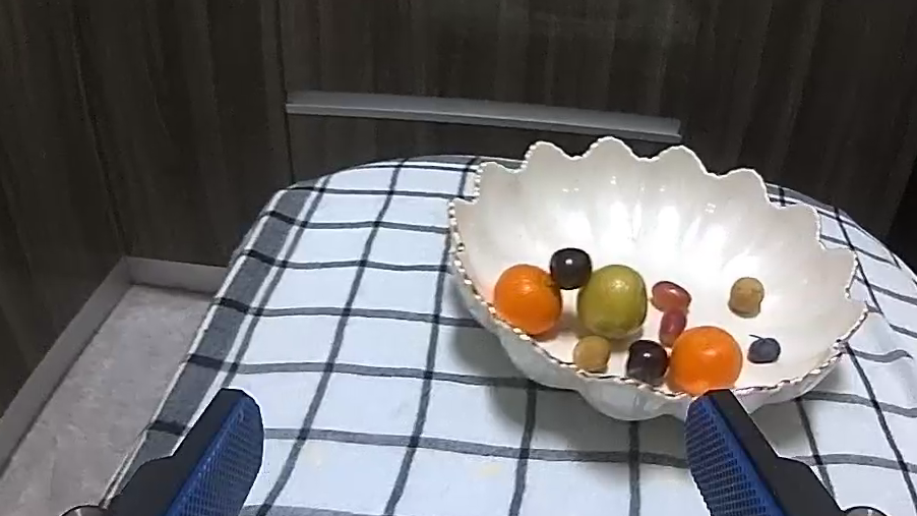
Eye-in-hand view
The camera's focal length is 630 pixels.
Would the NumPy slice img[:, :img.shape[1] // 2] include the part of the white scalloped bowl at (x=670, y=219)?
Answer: no
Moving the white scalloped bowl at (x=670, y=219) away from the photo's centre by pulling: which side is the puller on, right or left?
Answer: right
